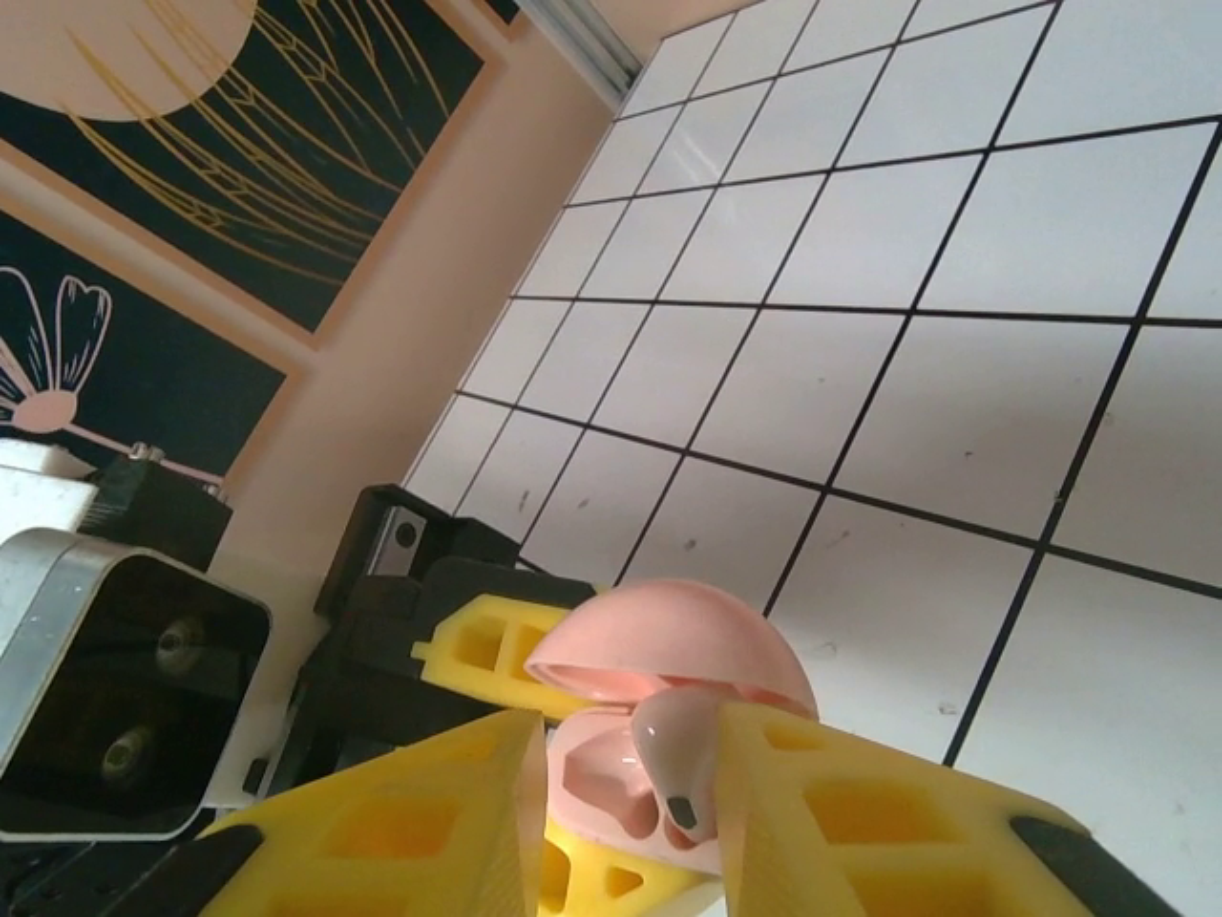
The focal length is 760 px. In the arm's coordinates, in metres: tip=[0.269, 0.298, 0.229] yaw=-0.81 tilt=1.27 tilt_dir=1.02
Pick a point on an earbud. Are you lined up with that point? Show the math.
Earbud: pixel (673, 755)
Spot straight below the gripper: (690, 772)
Gap right in the picture ~ -0.002 m
Gap up in the picture ~ 0.003 m
Picture right, in the arm's axes = (cos(yaw), sin(yaw)) = (cos(-0.81), sin(-0.81)) = (0.689, -0.724)
Picture up, in the arm's axes = (-sin(yaw), cos(yaw)) = (0.724, 0.689)
Move = gap right * picture right + gap up * picture up = -0.002 * (0.689, -0.724) + 0.003 * (0.724, 0.689) = (0.001, 0.004) m
Target = tip + move = (0.269, 0.298) + (0.001, 0.004) = (0.270, 0.302) m
Length of the move = sqrt(0.001**2 + 0.004**2) = 0.004 m
Lined up (within 0.02 m)? 0.004 < 0.02, so yes
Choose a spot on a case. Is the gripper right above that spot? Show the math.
Case: pixel (667, 640)
Spot straight below the gripper: (690, 772)
Gap right in the picture ~ 0.001 m
Gap up in the picture ~ 0.018 m
Picture right, in the arm's axes = (cos(yaw), sin(yaw)) = (cos(-0.81), sin(-0.81)) = (0.689, -0.724)
Picture up, in the arm's axes = (-sin(yaw), cos(yaw)) = (0.724, 0.689)
Move = gap right * picture right + gap up * picture up = 0.001 * (0.689, -0.724) + 0.018 * (0.724, 0.689) = (0.014, 0.012) m
Target = tip + move = (0.269, 0.298) + (0.014, 0.012) = (0.283, 0.310) m
Length of the move = sqrt(0.014**2 + 0.012**2) = 0.018 m
Lined up (within 0.02 m)? 0.018 < 0.02, so yes
